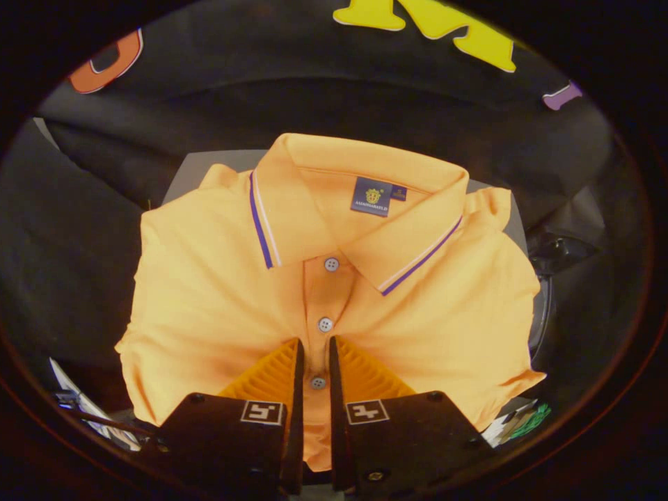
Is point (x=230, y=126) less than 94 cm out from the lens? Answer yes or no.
Yes
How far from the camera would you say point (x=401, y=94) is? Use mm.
Roughly 357 mm from the viewpoint.
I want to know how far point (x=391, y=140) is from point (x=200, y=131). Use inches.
They're about 20.1 in apart.
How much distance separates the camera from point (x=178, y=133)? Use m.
I'd say 0.402 m.
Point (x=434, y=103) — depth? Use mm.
It's 369 mm away.
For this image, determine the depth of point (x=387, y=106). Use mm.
Estimated at 401 mm.
